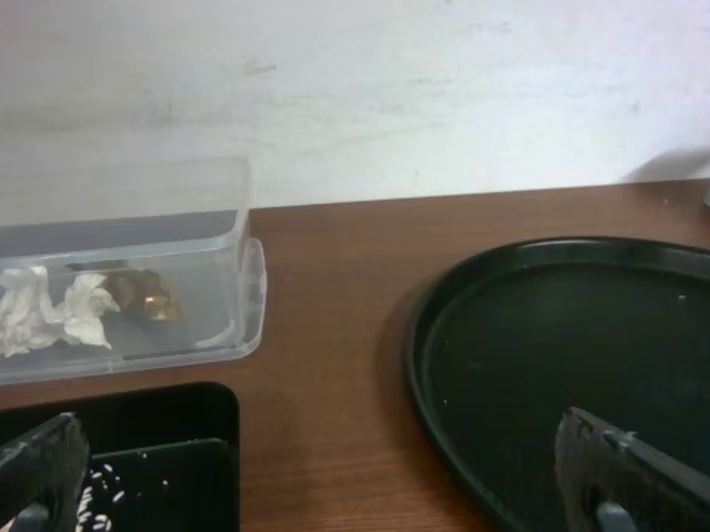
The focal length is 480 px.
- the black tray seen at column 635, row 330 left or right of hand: Right
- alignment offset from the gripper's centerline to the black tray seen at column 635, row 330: Right 24.1 centimeters and down 13.6 centimeters
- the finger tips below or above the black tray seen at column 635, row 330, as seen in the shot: Below
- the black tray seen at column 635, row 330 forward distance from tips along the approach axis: 24.2 centimeters
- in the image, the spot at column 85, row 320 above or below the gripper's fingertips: Above
